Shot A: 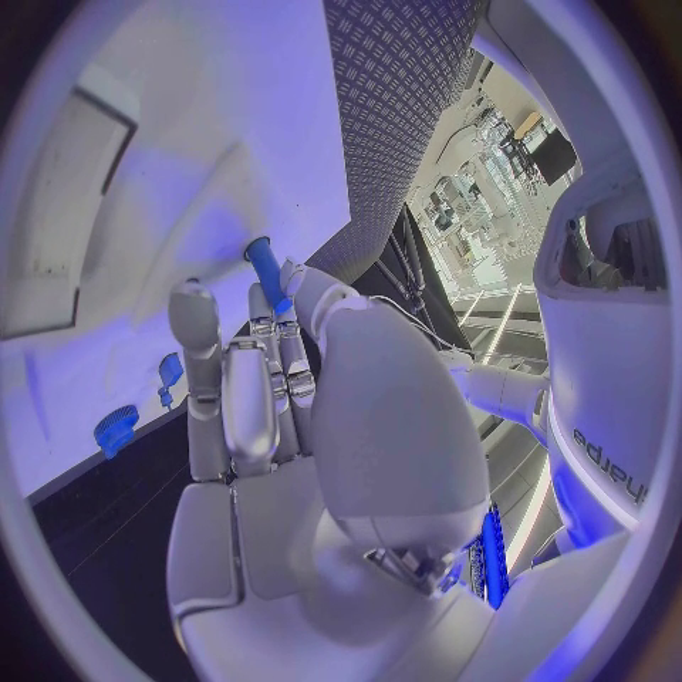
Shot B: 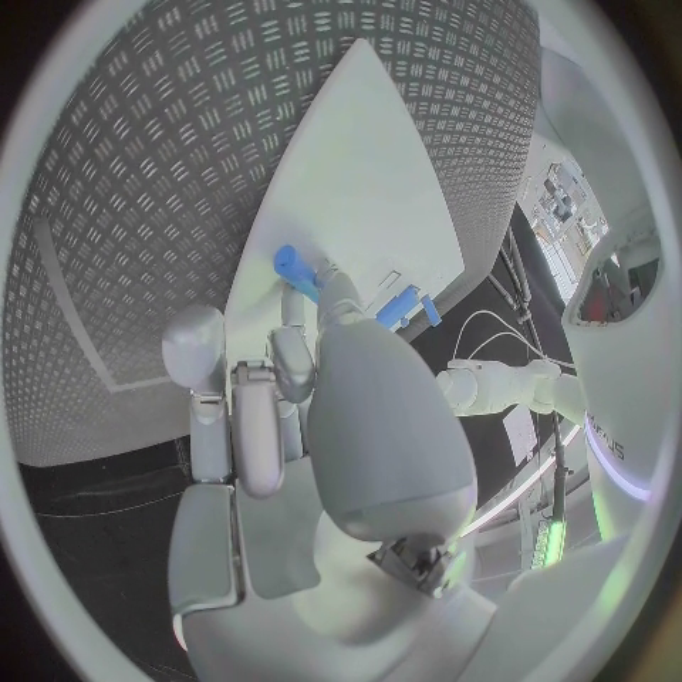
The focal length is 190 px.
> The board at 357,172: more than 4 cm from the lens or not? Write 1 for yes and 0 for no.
1
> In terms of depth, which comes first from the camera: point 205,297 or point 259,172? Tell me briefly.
It's point 259,172.
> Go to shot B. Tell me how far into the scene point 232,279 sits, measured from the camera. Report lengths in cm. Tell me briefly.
About 10.1 cm from the camera.
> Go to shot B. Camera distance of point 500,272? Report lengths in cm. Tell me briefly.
Around 59.3 cm.
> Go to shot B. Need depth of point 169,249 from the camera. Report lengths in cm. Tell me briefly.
Estimated at 6.5 cm.
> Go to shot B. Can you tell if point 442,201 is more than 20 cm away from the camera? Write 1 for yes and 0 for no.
0
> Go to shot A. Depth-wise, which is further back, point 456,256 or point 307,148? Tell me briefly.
Point 456,256.
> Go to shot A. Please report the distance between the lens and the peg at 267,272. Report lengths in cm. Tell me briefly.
Depth: 11.5 cm.
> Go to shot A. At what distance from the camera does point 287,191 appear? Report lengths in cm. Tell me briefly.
The camera is 10.5 cm from point 287,191.
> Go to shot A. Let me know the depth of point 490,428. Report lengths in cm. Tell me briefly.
Approximately 275.8 cm.
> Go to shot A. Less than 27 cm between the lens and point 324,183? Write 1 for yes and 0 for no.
1
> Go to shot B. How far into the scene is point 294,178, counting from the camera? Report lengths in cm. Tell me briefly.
About 6.9 cm.
